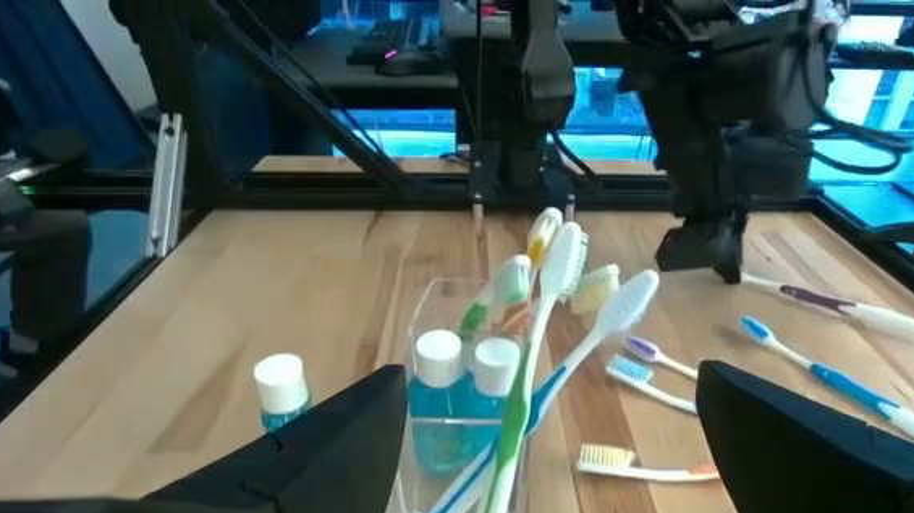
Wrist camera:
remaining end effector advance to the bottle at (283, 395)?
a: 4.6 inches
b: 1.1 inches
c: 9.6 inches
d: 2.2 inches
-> a
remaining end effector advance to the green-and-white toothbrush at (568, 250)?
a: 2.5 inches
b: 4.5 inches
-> b
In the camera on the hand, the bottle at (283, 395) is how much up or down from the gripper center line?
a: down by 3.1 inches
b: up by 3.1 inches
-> a
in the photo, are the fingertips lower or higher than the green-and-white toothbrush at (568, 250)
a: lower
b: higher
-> a
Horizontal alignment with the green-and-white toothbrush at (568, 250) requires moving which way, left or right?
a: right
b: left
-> a
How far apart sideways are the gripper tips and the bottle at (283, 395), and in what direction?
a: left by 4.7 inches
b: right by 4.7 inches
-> a
